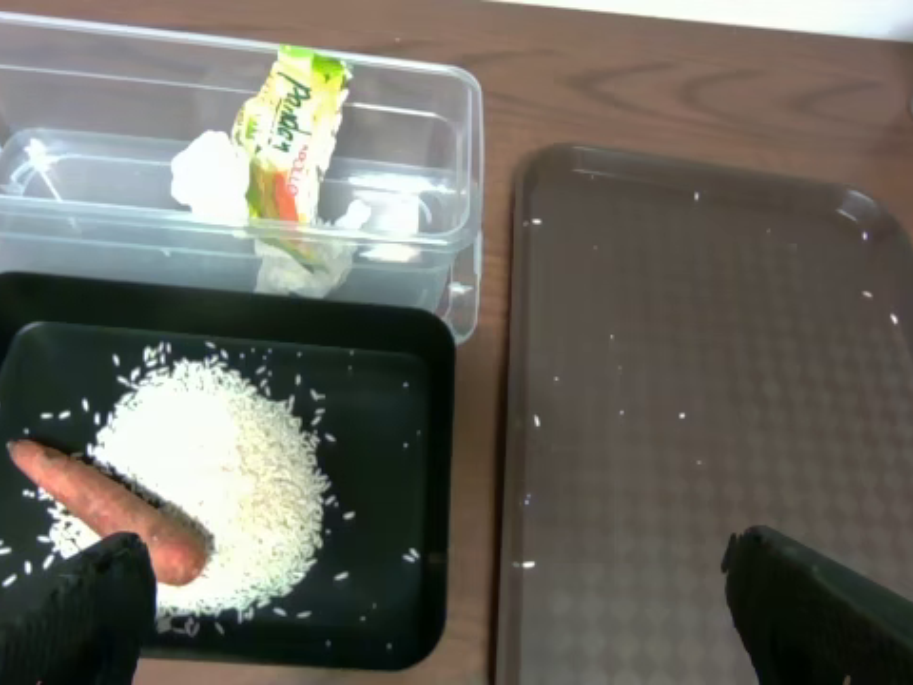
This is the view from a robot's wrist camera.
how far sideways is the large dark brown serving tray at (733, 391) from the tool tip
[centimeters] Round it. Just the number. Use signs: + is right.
+19
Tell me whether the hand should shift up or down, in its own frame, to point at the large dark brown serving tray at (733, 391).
down
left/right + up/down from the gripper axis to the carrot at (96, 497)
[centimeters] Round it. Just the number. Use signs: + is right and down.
-17, +13
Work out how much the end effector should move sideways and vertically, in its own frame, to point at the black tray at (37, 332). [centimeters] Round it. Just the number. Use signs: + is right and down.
-24, +8
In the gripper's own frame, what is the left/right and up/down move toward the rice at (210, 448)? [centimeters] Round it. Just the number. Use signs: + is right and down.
-13, +13
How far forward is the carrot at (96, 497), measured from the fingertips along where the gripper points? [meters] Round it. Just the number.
0.17
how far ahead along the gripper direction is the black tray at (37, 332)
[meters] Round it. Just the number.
0.26
